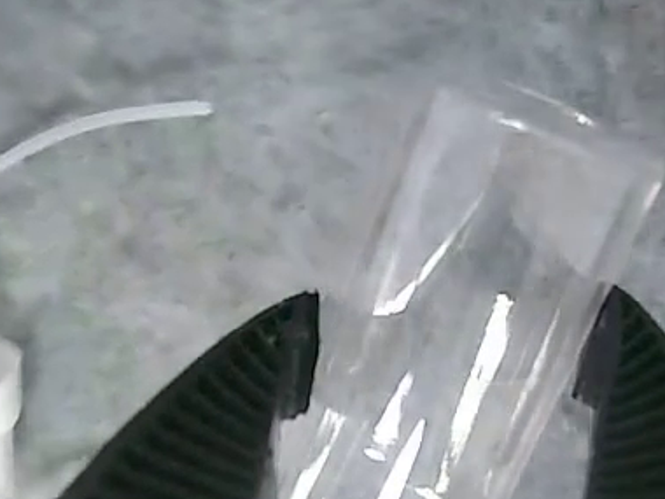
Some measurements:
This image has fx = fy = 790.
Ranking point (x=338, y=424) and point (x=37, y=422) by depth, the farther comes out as point (x=37, y=422).
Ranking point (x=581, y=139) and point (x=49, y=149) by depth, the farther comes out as point (x=49, y=149).
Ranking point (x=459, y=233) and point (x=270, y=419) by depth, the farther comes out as point (x=459, y=233).
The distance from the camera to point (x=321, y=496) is 19 cm.
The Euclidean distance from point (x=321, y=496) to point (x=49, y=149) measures 10 cm.
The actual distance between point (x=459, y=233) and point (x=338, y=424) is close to 5 cm.
